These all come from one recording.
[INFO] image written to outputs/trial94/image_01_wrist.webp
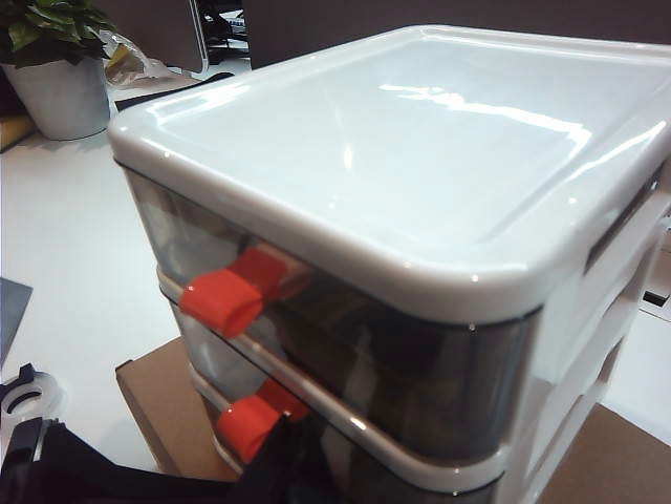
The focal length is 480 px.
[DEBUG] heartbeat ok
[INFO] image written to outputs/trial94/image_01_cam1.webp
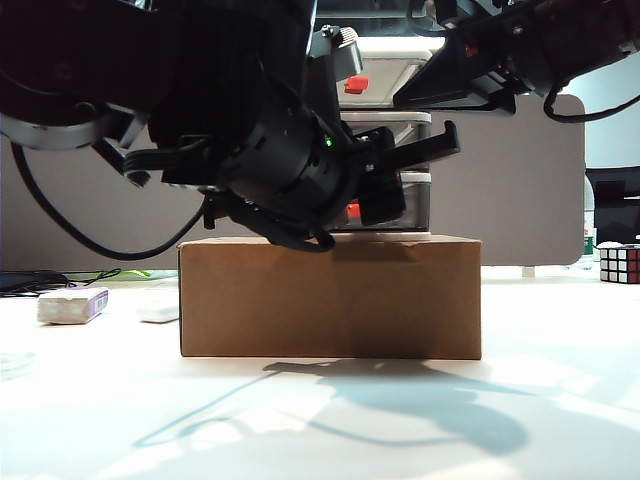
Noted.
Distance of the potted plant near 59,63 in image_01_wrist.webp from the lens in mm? 741 mm
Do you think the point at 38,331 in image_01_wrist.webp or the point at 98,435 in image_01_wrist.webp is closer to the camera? the point at 98,435 in image_01_wrist.webp
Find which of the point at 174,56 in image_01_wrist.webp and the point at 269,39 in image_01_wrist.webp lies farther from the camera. the point at 174,56 in image_01_wrist.webp
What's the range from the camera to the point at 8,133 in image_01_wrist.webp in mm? 816 mm
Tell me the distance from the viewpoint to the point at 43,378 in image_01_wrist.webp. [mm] 375 mm
